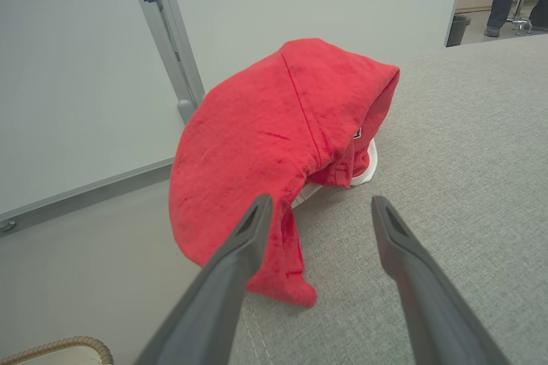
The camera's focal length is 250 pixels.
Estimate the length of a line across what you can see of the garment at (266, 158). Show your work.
Actual size ≈ 12.8 cm
Opposite edges: (184, 129), (347, 187)
Size in the image = √((347 − 184)² + (187 − 129)²) = 173 px
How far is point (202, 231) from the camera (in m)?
0.160
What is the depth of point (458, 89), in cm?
31.7
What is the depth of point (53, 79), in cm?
53.2
